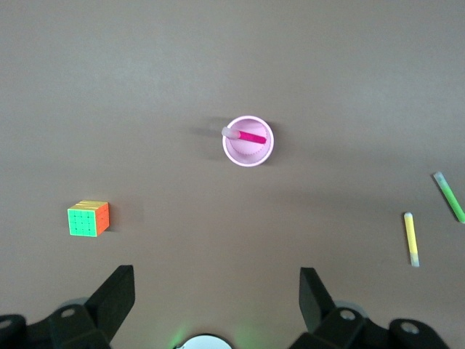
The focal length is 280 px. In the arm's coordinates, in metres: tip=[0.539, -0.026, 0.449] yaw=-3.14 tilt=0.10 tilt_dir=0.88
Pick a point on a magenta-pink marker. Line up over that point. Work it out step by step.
Magenta-pink marker: pixel (246, 135)
Going straight down, the gripper lands at: (243, 171)
Gap right in the picture ≈ 0.010 m
Gap up in the picture ≈ 0.079 m
Picture right, in the arm's axes = (cos(yaw), sin(yaw)) = (cos(-3.14), sin(-3.14)) = (-1.000, -0.002)
Picture up, in the arm's axes = (-sin(yaw), cos(yaw)) = (0.002, -1.000)
Move = gap right × picture right + gap up × picture up = 0.010 × (-1.000, -0.002) + 0.079 × (0.002, -1.000) = (-0.010, -0.079) m
Goal = tip + move = (0.539, -0.026) + (-0.010, -0.079) = (0.529, -0.105) m
Length of the move = √((-0.010)² + (-0.079)²) = 0.080 m
Lined up before moving (within 0.02 m)? 0.080 ≥ 0.02, so no
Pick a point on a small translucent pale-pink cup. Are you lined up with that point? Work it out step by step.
Small translucent pale-pink cup: pixel (248, 154)
Going straight down, the gripper lands at: (243, 171)
Gap right in the picture ≈ 0.011 m
Gap up in the picture ≈ 0.038 m
Picture right, in the arm's axes = (cos(yaw), sin(yaw)) = (cos(-3.14), sin(-3.14)) = (-1.000, -0.002)
Picture up, in the arm's axes = (-sin(yaw), cos(yaw)) = (0.002, -1.000)
Move = gap right × picture right + gap up × picture up = 0.011 × (-1.000, -0.002) + 0.038 × (0.002, -1.000) = (-0.011, -0.038) m
Goal = tip + move = (0.539, -0.026) + (-0.011, -0.038) = (0.528, -0.064) m
Length of the move = √((-0.011)² + (-0.038)²) = 0.040 m
Lined up (within 0.02 m)? 0.040 ≥ 0.02, so no
